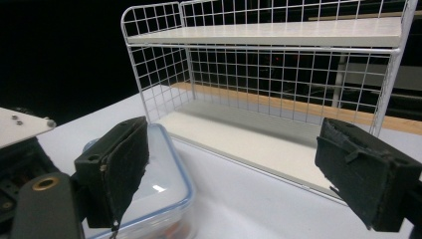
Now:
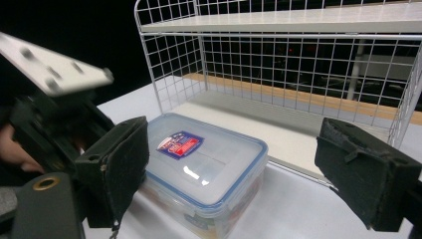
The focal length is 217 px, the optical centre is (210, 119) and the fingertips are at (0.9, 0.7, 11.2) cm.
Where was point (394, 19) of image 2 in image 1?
[366, 34]
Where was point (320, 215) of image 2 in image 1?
[305, 221]
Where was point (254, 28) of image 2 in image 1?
[238, 40]
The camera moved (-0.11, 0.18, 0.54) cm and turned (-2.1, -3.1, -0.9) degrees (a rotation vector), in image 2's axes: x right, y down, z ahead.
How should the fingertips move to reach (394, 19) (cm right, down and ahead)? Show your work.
In image 1: (366, 34)
Lens distortion: small
With the camera's turn undone = (366, 34) rotated by (2.1, 3.1, 0.9) degrees = (389, 24)
Parallax in x = 389 - 394 = -5 px, too small to triangulate
Estimated depth ≈ 19.5 cm
Right of the camera ≈ 16.7 cm
Down from the camera ≈ -9.0 cm
From the fingertips = (right, down, depth) - fingertips = (16.7, -9.0, 19.5) - (0.9, 0.7, 11.2) = (15.8, -9.7, 8.3) cm
Would closing now pinch that exact spot? no
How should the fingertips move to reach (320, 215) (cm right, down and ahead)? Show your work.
In image 1: (305, 221)
Lens distortion: small
With the camera's turn undone = (305, 221) rotated by (2.1, 3.1, 0.9) degrees = (316, 215)
Parallax in x = 316 - 320 = -4 px, too small to triangulate
Estimated depth ≈ 24.9 cm
Right of the camera ≈ 12.8 cm
Down from the camera ≈ 11.2 cm
From the fingertips = (right, down, depth) - fingertips = (12.8, 11.2, 24.9) - (0.9, 0.7, 11.2) = (11.9, 10.5, 13.7) cm
Would closing now pinch that exact spot? no
